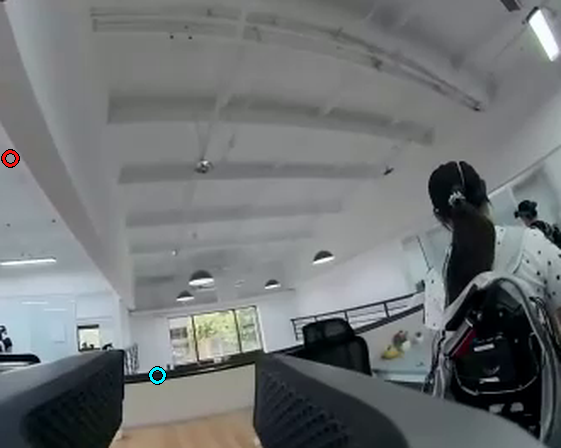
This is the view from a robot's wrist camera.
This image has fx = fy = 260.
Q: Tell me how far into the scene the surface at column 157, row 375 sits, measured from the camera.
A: 3.8 ft
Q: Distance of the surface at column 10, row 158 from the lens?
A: 6.8 ft
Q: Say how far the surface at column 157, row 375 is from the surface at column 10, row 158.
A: 11.3 ft
